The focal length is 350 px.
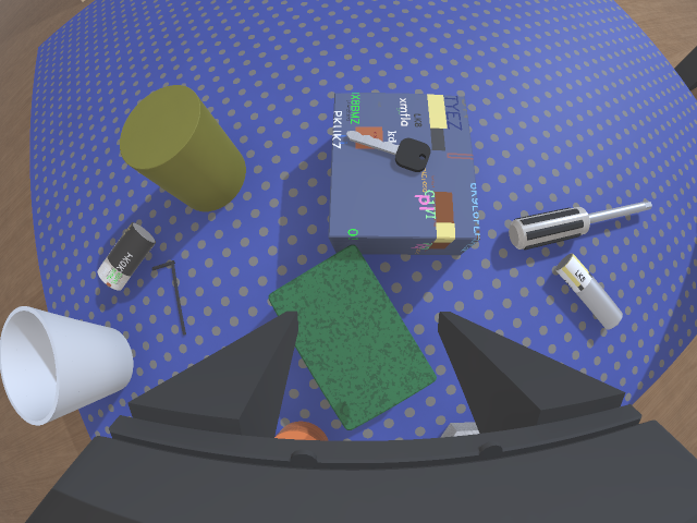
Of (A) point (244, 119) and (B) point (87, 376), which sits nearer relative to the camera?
(B) point (87, 376)

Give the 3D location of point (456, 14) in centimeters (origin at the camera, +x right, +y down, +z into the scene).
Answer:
(10.8, -24.5, 27.8)

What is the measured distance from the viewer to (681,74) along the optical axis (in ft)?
2.690

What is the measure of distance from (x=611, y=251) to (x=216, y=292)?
31.3 cm

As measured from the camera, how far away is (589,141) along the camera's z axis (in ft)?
0.810

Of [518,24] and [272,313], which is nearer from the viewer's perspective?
[272,313]

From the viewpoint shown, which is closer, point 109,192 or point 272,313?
point 272,313

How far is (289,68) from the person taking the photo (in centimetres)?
27.5

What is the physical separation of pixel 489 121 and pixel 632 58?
0.244m

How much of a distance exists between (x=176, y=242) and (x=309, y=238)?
0.108m

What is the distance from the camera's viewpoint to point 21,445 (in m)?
0.850

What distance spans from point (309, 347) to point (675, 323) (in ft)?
1.036

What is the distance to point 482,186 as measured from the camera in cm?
24.5

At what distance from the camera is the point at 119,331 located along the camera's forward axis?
24.4cm

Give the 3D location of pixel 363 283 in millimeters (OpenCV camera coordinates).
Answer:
(8, 13, 202)

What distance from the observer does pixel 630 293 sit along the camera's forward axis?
8.77 inches

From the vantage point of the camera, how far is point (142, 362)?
23.9 cm

